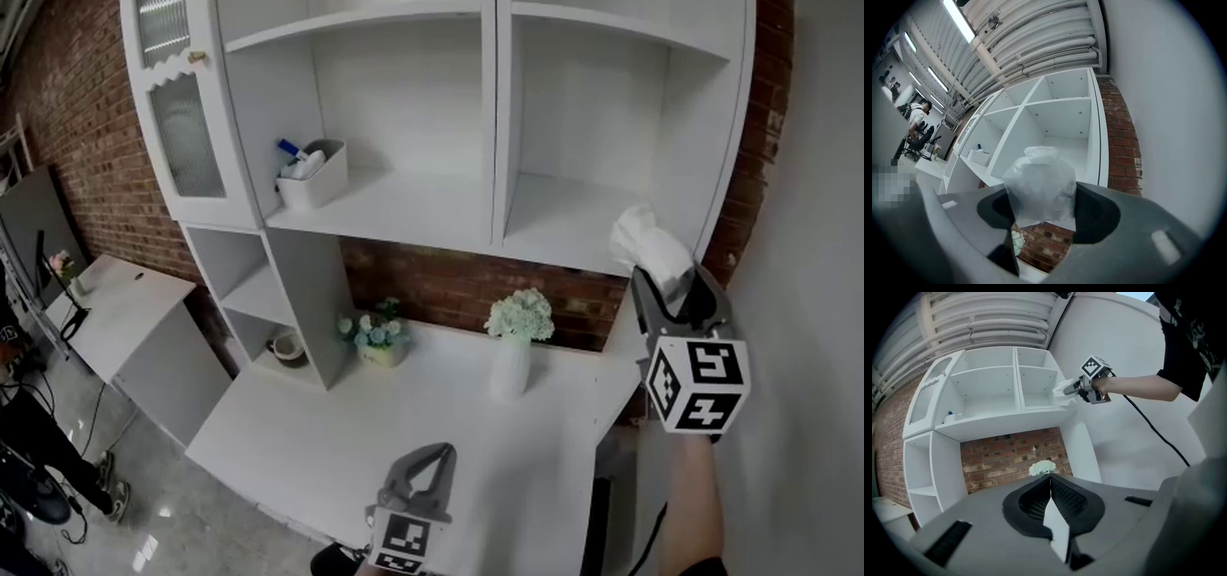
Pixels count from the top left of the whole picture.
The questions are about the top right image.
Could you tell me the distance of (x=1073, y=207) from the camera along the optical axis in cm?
7.0

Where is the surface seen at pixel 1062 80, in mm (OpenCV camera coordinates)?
(83, -372, 448)

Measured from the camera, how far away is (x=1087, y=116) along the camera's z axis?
0.931 ft

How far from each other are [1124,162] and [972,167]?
723 mm

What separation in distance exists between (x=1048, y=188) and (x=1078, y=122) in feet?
1.018

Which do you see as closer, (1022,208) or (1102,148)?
(1022,208)

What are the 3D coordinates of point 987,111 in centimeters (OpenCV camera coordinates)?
(-45.2, -21.8, 52.5)

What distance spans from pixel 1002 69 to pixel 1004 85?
343 mm

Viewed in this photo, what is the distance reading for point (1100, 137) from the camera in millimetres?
164

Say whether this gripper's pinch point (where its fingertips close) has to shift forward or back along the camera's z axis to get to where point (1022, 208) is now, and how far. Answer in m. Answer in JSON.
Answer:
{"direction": "back", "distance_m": 0.040}

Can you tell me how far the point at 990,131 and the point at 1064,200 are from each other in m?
0.684

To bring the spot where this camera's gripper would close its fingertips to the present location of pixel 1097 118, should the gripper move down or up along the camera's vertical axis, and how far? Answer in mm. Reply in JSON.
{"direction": "up", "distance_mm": 109}

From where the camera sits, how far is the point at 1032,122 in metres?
0.390

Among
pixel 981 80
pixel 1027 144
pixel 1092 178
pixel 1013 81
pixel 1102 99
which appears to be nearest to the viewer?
pixel 1092 178

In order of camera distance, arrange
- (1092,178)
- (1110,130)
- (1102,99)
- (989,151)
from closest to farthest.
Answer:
(1092,178) < (1110,130) < (989,151) < (1102,99)

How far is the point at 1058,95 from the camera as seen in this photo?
550 millimetres

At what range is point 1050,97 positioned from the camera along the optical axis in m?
0.534

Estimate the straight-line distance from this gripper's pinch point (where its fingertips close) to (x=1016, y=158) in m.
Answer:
0.232

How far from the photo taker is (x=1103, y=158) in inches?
5.50

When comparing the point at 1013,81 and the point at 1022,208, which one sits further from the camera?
the point at 1013,81

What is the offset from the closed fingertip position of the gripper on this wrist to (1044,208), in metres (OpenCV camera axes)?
(0.003, 0.010, -0.041)

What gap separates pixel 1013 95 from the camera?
2.158 feet

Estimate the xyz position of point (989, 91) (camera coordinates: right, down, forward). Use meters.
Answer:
(-1.244, -1.060, 1.412)

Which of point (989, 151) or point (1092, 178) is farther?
point (989, 151)

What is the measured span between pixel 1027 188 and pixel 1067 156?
36.3 cm

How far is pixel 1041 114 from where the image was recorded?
345mm

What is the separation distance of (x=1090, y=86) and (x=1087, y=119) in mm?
125
